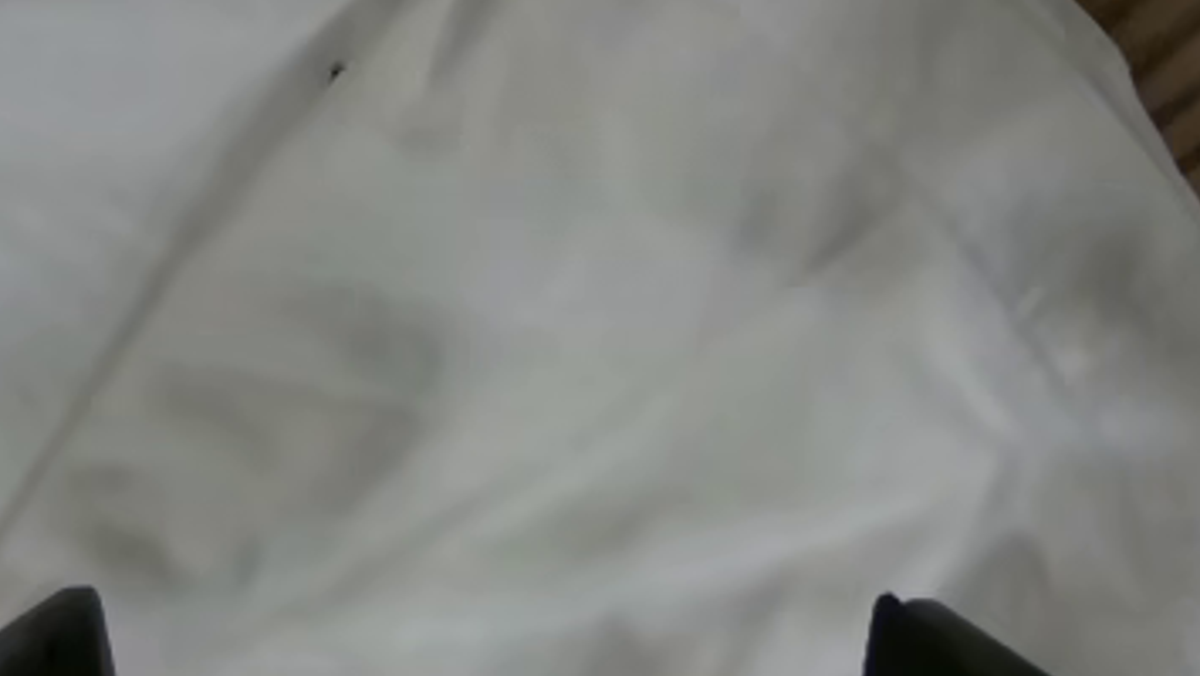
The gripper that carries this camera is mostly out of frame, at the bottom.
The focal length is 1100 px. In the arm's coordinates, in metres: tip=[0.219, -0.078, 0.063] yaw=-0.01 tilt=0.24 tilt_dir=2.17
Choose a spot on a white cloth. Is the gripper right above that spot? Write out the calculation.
White cloth: pixel (498, 363)
Where the gripper would land: (584, 359)
Error right in the picture: about -0.014 m
Error up in the picture: about -0.002 m
Picture right, in the arm's axes = (cos(yaw), sin(yaw)) = (cos(-0.01), sin(-0.01)) = (1.000, -0.010)
Picture up, in the arm's axes = (-sin(yaw), cos(yaw)) = (0.010, 1.000)
Move = error right * picture right + error up * picture up = -0.014 * (1.000, -0.010) + (-0.002) * (0.010, 1.000) = (-0.014, -0.002) m
New position = tip + move = (0.219, -0.078) + (-0.014, -0.002) = (0.205, -0.080) m
Length of the move = sqrt((-0.014)^2 + (-0.002)^2) = 0.014 m
Lined up (within 0.02 m)? 0.014 < 0.02, so yes
